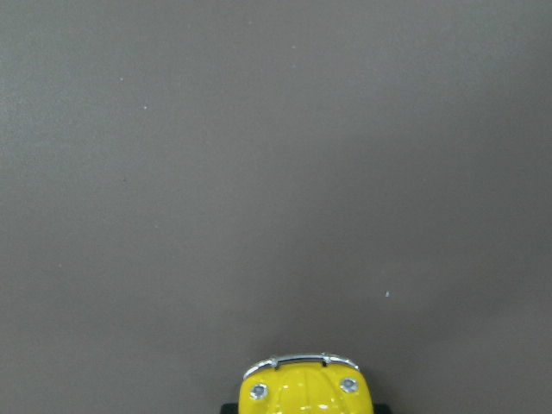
the yellow nose @ column 303, row 393 compared to the spot at pixel column 364, row 272, nearer - the yellow nose @ column 303, row 393
camera depth of the spot at pixel column 102, row 313 - 171 mm
the spot at pixel column 171, row 134 distance from viewpoint - 181 mm
true distance the yellow nose @ column 303, row 393 to the spot at pixel column 364, row 272 - 61 mm
